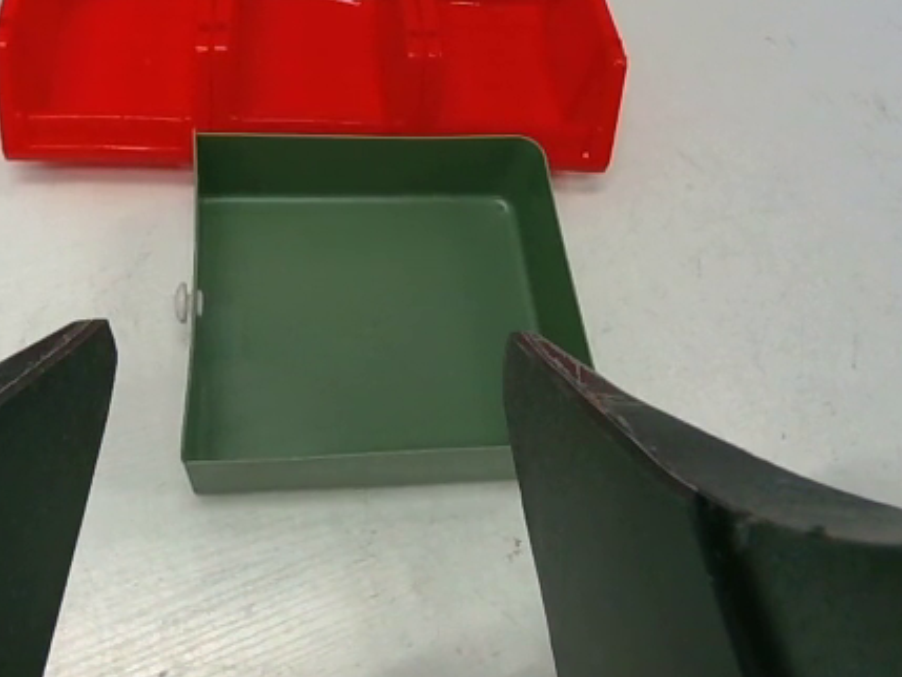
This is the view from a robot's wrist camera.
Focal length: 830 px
Input: Determine the distance from the green box at column 371, row 268 to the tray at column 165, row 15. (in inches) No need to be exact. Return JSON.
Output: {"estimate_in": 9}
Input: Exceeds 10 inches in width: the green box? Return JSON.
Output: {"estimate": false}
Input: Give me the depth of the tray at column 165, row 15. (in inches) No need to be exact. Return JSON.
Output: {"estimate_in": 22}
